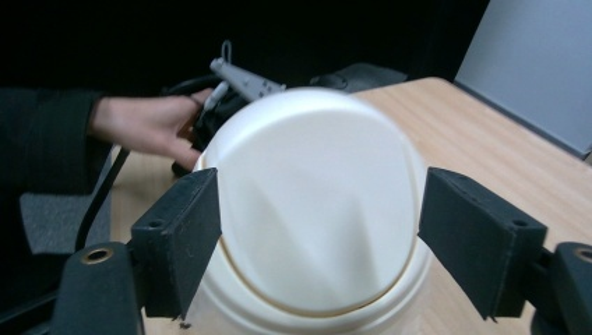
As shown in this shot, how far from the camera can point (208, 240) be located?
87mm

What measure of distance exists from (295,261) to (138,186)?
0.312 m

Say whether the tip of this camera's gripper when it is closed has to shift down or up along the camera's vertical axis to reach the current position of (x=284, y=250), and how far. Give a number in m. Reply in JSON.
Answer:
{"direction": "down", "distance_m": 0.029}

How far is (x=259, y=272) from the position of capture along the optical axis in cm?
12.6

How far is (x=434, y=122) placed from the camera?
488 mm

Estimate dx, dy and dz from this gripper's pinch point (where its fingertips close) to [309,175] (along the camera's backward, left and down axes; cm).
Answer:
(-1.8, 0.3, -0.3)

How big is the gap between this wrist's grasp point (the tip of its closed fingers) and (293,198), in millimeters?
21

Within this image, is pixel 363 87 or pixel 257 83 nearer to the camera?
pixel 257 83

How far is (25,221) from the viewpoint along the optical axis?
3.390 feet

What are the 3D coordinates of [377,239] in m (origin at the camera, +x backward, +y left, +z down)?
(-0.133, -0.036, 0.032)

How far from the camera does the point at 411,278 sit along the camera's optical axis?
0.439 ft

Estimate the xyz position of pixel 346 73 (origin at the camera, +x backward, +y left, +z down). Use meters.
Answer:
(-1.782, -0.303, -0.552)

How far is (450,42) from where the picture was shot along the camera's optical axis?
1.415m

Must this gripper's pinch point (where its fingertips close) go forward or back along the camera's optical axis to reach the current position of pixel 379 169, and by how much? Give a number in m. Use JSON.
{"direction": "forward", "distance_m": 0.024}

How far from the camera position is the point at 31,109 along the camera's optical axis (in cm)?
22.5

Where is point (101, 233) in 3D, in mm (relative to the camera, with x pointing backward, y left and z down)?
(-959, 618, 212)

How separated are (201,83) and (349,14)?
1.363 m

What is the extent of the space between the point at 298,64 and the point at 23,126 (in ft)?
4.534

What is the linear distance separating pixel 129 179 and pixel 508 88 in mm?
1648

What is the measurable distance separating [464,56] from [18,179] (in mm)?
1676

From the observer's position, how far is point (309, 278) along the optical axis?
127mm

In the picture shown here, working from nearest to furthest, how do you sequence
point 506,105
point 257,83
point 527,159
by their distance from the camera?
point 257,83
point 527,159
point 506,105

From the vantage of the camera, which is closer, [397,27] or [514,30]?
[514,30]

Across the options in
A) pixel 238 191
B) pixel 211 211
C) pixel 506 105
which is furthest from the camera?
pixel 506 105

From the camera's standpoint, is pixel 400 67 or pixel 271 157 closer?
pixel 271 157

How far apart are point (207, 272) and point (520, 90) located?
1.693 metres

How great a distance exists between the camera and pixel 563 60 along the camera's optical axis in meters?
1.213
